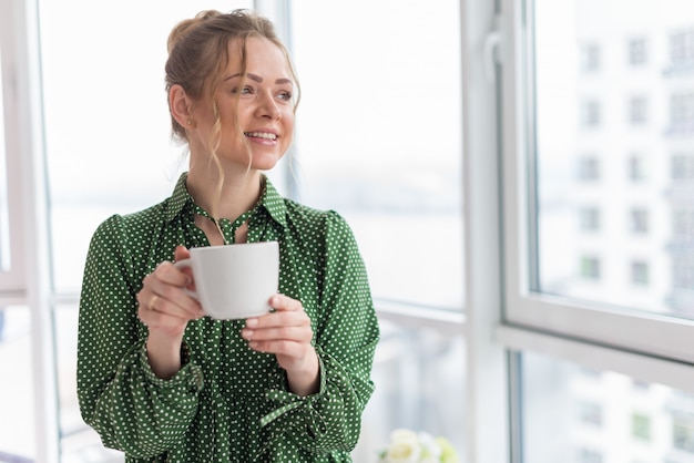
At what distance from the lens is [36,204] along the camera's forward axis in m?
2.14

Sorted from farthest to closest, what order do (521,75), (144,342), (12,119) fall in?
(12,119) → (521,75) → (144,342)

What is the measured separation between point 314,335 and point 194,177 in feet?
0.97

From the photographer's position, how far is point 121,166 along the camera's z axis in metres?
2.29

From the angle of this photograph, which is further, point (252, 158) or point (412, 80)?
point (412, 80)

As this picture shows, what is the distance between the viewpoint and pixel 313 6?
229 cm

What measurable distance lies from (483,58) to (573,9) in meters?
0.21

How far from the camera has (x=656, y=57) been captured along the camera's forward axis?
1.38m

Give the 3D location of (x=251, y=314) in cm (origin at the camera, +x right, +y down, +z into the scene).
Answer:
(-11, 9, 86)

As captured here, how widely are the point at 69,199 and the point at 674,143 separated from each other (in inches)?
66.1

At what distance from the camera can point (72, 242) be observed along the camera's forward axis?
7.45 feet

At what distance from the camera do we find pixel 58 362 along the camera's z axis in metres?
2.26

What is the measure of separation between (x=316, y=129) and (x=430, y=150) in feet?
1.68

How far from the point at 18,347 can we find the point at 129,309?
4.64 ft

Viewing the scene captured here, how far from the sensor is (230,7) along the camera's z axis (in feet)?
7.75

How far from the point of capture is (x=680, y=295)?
136 centimetres

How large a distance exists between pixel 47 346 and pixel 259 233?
52.4 inches

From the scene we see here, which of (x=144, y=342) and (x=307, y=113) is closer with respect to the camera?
(x=144, y=342)

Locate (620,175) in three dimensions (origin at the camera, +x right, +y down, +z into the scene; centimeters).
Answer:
(52, -11, 147)

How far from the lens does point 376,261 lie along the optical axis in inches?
83.2

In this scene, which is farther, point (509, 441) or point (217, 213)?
point (509, 441)

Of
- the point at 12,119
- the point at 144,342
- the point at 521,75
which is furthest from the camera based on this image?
the point at 12,119

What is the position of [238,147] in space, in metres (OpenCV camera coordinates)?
(-0.15, -0.11, 1.05)
